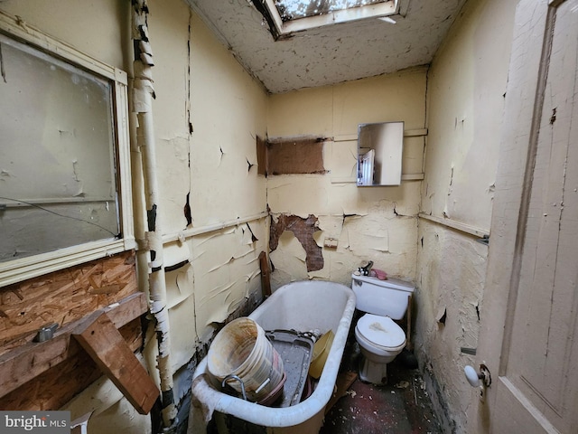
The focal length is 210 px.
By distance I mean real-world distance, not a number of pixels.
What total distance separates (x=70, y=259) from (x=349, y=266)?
6.58 feet

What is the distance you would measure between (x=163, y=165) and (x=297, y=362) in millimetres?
1486

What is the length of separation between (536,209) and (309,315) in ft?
6.06

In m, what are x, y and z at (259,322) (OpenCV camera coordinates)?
(-0.22, 0.78, 1.57)

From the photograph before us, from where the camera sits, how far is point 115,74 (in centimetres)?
82

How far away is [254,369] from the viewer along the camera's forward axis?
104cm

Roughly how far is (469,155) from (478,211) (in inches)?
12.9

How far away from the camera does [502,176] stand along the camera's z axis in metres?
0.60

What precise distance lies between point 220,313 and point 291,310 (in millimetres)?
716

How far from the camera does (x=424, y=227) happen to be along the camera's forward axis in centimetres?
178

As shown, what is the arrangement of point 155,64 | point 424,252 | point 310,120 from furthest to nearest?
point 310,120, point 424,252, point 155,64

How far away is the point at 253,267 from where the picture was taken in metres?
2.05

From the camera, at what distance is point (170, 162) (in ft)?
3.59

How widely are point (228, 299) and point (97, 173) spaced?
3.89 feet

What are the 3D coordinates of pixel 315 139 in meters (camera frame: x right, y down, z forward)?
(0.27, -0.78, 2.15)

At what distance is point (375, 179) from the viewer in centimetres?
193

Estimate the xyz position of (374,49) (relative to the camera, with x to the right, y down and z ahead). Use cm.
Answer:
(63, -124, 157)

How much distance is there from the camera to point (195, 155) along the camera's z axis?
126 centimetres

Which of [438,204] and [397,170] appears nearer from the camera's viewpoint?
[438,204]

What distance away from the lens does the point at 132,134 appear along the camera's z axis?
0.89m

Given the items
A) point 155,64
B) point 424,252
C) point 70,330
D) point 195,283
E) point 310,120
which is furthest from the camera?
point 310,120

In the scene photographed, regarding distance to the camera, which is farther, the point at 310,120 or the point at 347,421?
the point at 310,120

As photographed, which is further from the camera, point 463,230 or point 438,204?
point 438,204
